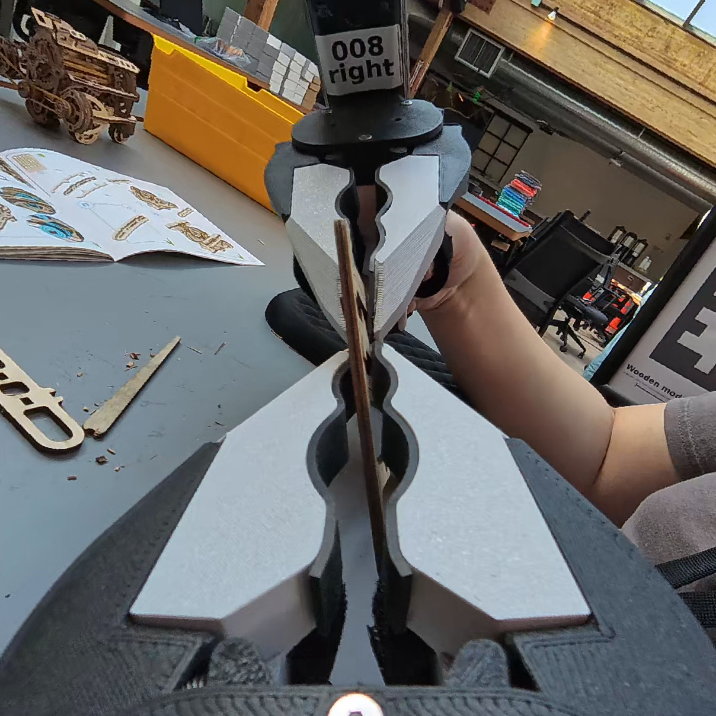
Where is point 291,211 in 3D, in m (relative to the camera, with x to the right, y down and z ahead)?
(-0.025, -0.055, 0.192)

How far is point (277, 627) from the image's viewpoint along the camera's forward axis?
0.218ft

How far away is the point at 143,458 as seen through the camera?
0.197 meters

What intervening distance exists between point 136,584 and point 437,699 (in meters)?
0.045

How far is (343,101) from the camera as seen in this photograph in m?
0.256

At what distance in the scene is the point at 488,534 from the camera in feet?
0.240

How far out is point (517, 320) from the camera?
14.09 inches

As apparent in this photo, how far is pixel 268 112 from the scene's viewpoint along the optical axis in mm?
571

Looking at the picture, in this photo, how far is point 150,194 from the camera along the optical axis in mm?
441

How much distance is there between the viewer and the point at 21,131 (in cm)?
42.9

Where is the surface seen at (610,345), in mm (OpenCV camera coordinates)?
(424, -15, 785)

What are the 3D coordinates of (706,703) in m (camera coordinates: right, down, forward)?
(0.041, 0.040, 0.051)

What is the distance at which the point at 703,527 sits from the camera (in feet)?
0.819
